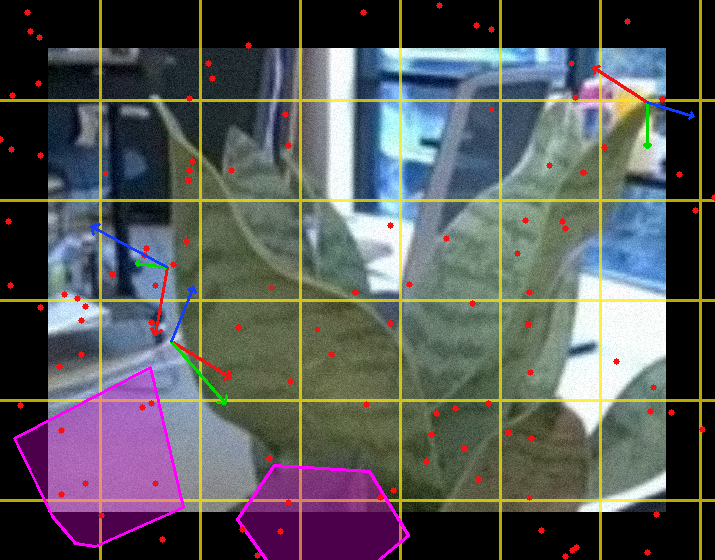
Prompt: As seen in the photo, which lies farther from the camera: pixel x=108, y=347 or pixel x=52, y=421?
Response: Pixel x=108, y=347

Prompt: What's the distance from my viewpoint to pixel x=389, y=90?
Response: Around 479 centimetres

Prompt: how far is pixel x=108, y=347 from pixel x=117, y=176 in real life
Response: Around 60 centimetres

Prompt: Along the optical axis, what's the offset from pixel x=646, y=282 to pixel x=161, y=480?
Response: Around -106 centimetres

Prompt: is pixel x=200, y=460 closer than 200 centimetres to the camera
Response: No

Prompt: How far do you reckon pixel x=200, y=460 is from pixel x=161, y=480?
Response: Around 15 centimetres

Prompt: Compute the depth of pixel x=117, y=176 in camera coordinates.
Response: Around 346 centimetres

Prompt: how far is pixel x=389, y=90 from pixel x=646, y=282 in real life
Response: Around 177 centimetres

